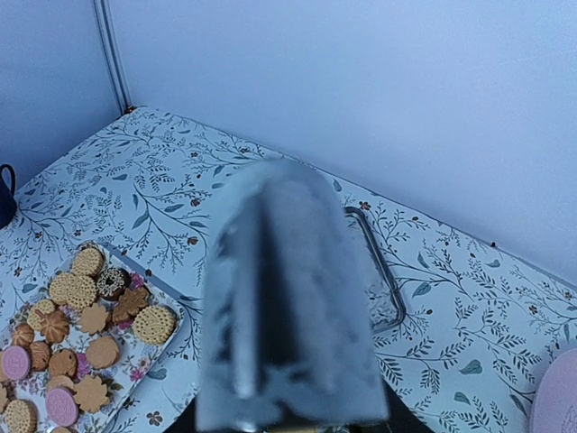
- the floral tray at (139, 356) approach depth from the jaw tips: 13.0 centimetres
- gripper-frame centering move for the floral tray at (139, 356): Left: 16.5 centimetres and down: 17.4 centimetres
